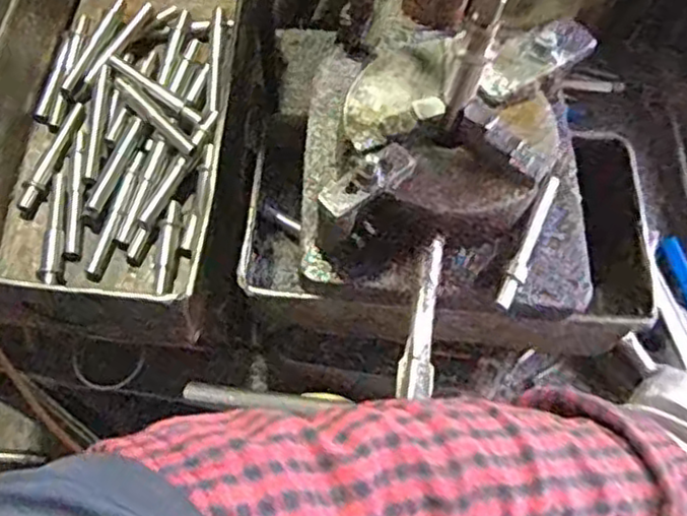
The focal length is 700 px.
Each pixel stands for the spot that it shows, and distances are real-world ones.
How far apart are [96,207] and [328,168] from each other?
13.64 inches

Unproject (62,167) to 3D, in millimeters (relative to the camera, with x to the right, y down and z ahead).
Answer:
(-400, -127, 932)

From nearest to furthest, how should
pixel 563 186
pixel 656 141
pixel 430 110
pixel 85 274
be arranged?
pixel 430 110 < pixel 563 186 < pixel 85 274 < pixel 656 141

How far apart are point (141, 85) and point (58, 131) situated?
14.2 cm

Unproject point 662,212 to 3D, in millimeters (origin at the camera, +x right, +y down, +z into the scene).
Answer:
(474, -81, 1180)

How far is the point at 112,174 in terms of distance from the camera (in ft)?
3.007

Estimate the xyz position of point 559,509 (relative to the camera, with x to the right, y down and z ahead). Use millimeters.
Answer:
(98, 116, 385)

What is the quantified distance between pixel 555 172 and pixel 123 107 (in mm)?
581

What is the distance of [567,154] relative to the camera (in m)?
0.777

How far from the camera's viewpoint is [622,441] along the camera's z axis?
0.449m

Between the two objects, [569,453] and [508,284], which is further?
[508,284]

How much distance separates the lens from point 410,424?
351 mm

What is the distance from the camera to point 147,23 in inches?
40.03

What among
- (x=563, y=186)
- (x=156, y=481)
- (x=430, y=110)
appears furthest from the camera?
(x=563, y=186)

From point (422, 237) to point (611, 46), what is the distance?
100.1cm

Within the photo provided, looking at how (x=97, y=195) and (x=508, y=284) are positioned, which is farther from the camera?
(x=97, y=195)

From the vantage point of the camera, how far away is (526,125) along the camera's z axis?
2.247ft

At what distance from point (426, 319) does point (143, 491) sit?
0.418 m

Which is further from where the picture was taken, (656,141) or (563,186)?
(656,141)

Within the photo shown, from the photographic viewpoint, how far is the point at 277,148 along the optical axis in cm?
99.1

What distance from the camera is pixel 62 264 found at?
2.898 ft

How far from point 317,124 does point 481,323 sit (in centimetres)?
34.1

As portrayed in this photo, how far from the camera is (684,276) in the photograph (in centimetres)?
114.8
